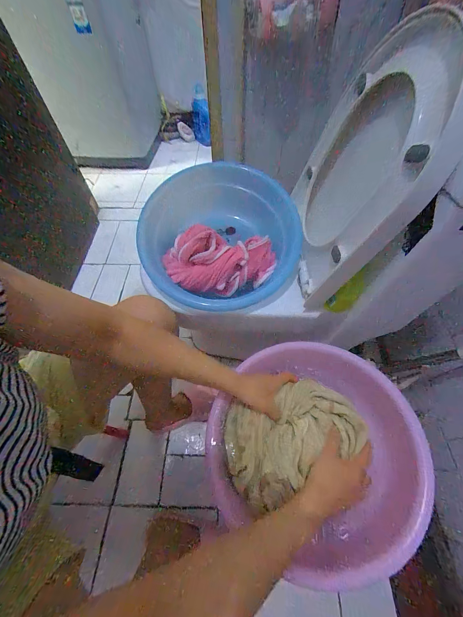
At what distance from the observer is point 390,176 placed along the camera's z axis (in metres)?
0.496

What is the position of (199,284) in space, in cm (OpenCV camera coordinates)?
(-7.6, -5.6, 58.7)

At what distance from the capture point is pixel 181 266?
575 mm

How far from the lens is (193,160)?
21.84 inches

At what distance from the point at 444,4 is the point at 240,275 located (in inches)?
17.59

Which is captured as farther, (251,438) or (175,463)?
(175,463)

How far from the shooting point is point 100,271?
55.6 cm

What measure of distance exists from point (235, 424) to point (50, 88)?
73.8 cm

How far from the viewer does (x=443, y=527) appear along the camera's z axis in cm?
47.2

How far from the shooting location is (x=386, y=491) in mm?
407

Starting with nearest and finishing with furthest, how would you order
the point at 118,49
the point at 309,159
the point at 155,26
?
the point at 155,26 → the point at 118,49 → the point at 309,159

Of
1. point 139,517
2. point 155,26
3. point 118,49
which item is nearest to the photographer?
point 155,26

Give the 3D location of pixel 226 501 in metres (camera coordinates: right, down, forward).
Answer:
(-0.014, 0.521, 0.668)

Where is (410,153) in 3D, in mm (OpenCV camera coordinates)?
(328, -284, 454)

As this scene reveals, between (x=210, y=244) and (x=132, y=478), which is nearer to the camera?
(x=210, y=244)

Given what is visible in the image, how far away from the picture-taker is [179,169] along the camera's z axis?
58.6 centimetres

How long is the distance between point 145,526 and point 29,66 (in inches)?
40.89

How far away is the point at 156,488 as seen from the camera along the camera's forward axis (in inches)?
27.19

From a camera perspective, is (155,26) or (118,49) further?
(118,49)

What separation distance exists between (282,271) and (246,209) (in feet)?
0.656

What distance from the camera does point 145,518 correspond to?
0.645 meters

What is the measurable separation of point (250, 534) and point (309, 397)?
455mm

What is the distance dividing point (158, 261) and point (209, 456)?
22.55 inches
